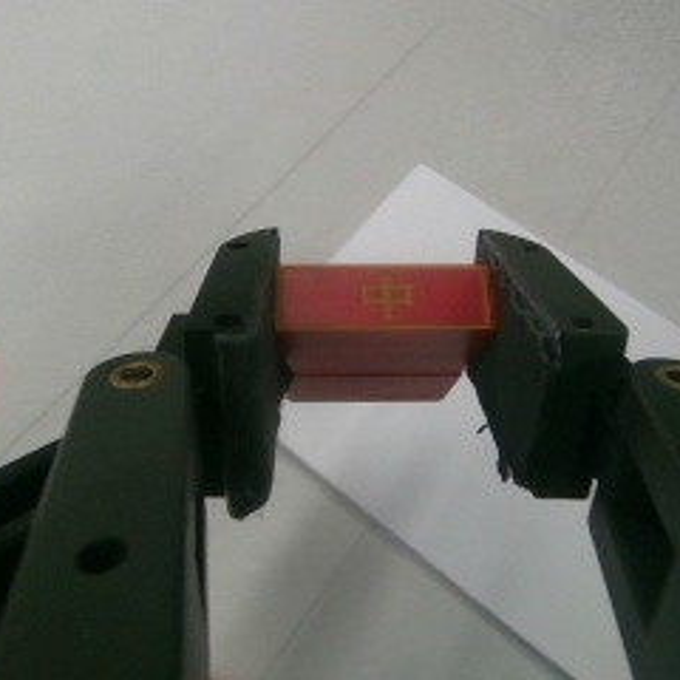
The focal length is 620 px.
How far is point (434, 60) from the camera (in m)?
0.243
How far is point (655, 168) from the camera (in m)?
0.227
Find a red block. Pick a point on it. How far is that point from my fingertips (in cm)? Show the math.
Where the fingertips would meet: at (361, 313), depth ≈ 10.8 cm
Red block: at (386, 327), depth ≈ 8.2 cm
Forward = object depth - fingertip depth = 8.2 - 10.8 = -2.6 cm
Right of the fingertips ≈ 0.2 cm
Down from the fingertips ≈ 0.3 cm
Distance = √(forward² + right² + down²) = √((-2.6)² + 0.2² + 0.3²) = 2.6 cm
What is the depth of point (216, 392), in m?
0.076
